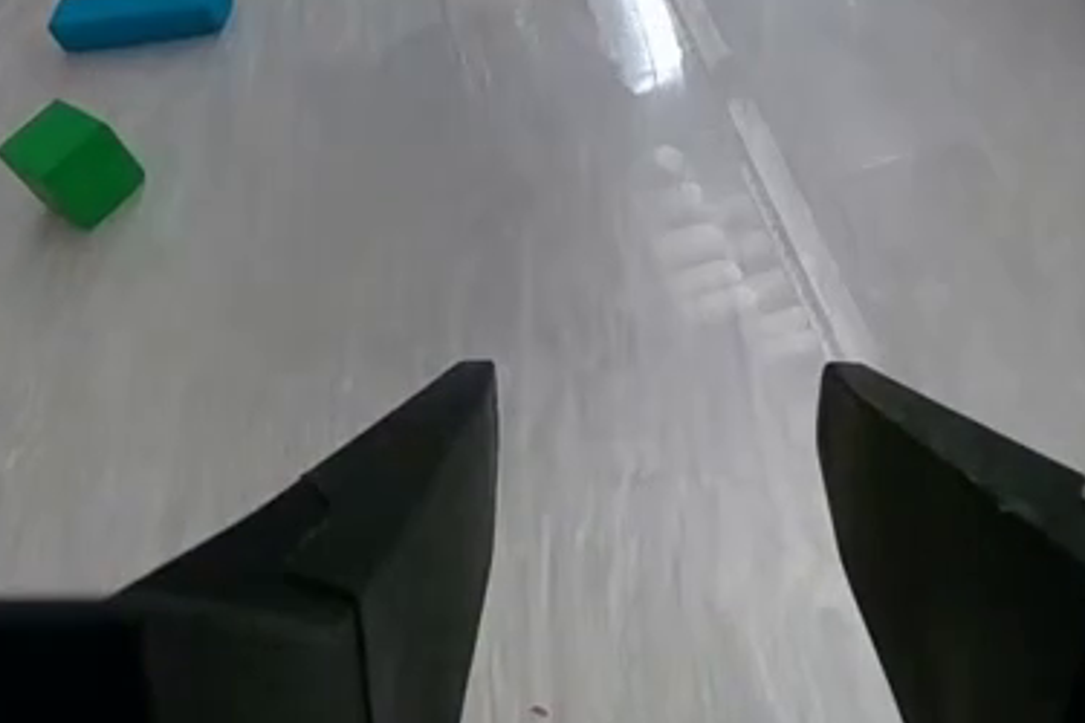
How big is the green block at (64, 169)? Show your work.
Actual span: about 3.4 cm
Edge pixels: (38, 197), (109, 125)
Apparent span = sqrt((109 - 38)^2 + (197 - 125)^2) = 101 px
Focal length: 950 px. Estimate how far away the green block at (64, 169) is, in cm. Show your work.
Depth = focal length * actual span / apparent span = 950 * 3.4 / 101 = 32.0 cm
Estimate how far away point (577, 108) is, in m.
0.34
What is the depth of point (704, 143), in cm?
31.5
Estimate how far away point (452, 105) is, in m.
0.35
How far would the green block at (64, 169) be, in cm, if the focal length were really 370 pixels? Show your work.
Depth = focal length * actual span / apparent span = 370 * 3.4 / 101 = 12.5 cm
